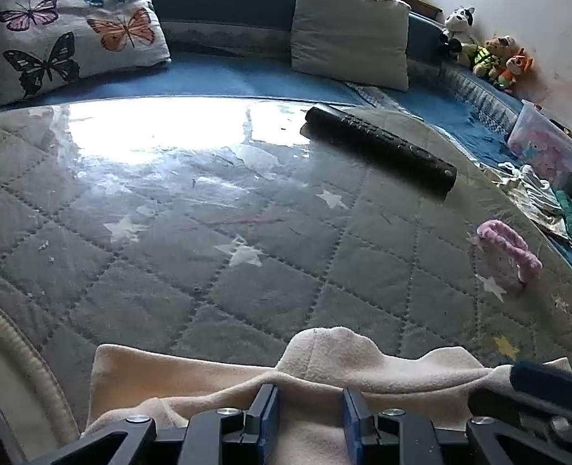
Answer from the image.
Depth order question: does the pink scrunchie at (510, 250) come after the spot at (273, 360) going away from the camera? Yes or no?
Yes.

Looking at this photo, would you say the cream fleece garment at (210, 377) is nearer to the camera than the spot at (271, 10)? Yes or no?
Yes.

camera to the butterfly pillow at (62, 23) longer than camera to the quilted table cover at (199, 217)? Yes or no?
Yes.

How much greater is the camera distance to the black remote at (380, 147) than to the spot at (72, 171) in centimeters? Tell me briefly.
The black remote at (380, 147) is 13.5 centimetres farther back.

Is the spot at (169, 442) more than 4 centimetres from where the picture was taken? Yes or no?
Yes.

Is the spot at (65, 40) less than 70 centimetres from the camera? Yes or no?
No.

